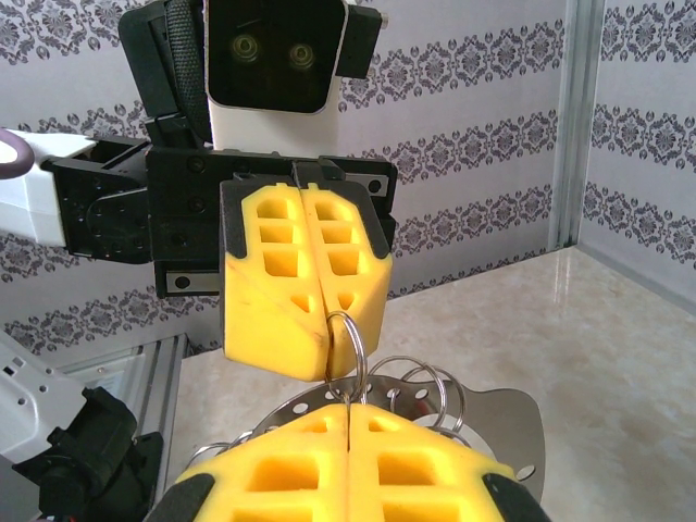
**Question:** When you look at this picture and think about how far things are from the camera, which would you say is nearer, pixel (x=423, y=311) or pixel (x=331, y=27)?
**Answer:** Pixel (x=331, y=27).

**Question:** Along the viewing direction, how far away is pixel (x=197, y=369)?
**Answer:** 64.6cm.

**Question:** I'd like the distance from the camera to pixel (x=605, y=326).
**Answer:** 58.3cm.

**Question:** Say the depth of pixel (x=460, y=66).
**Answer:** 65.3cm.

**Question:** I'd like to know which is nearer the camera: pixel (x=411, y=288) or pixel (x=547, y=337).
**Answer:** Pixel (x=547, y=337).

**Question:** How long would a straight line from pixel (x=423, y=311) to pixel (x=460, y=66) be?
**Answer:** 38.3cm.

